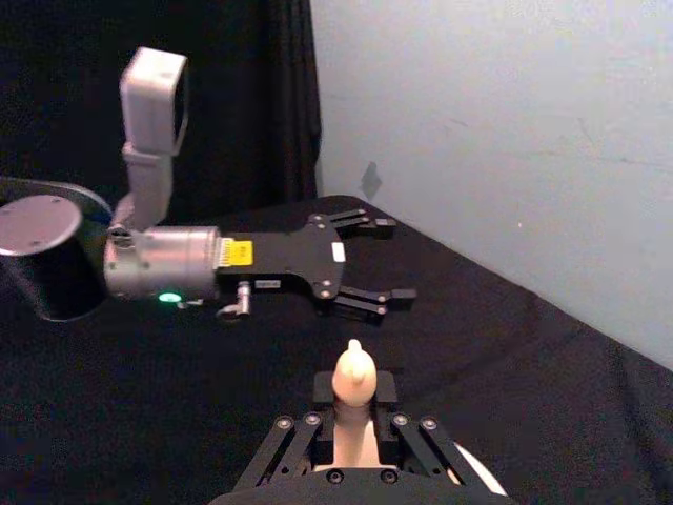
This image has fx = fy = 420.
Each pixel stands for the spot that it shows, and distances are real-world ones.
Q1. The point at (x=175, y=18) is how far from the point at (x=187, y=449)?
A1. Approximately 29.8 in.

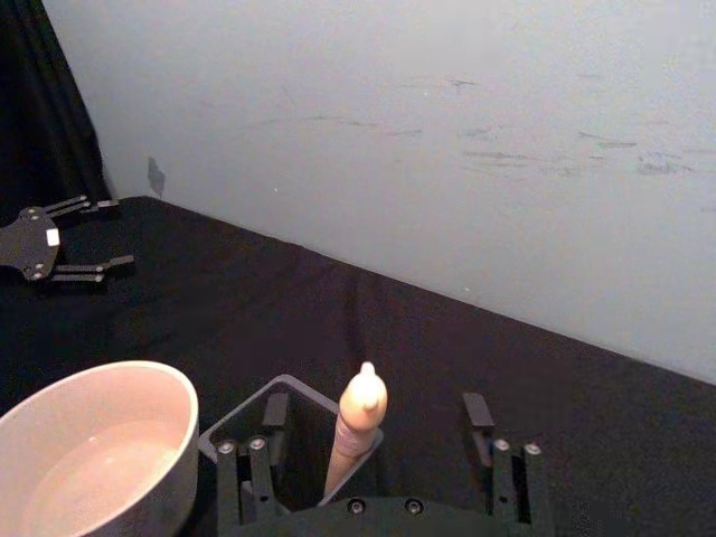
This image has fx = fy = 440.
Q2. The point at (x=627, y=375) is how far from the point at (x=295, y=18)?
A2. Approximately 18.3 in.

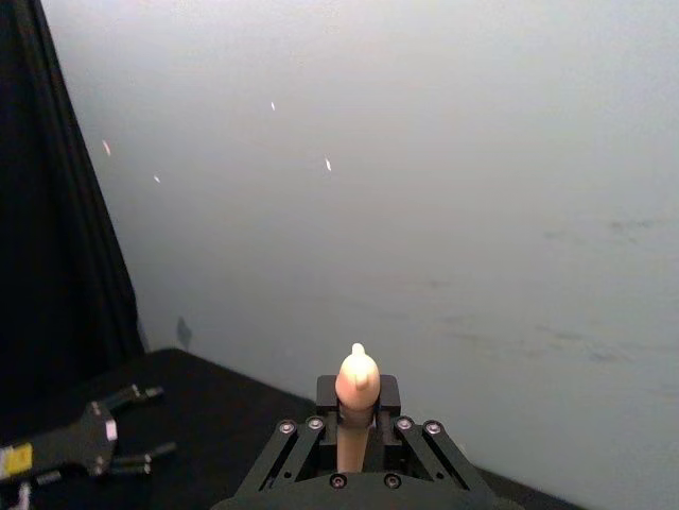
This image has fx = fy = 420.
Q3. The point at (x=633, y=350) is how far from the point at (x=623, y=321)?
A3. Approximately 1.0 in.

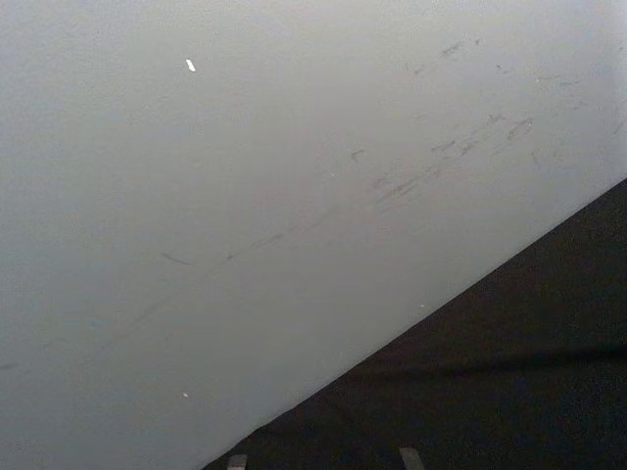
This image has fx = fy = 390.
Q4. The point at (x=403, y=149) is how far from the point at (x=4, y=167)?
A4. Approximately 14.2 in.

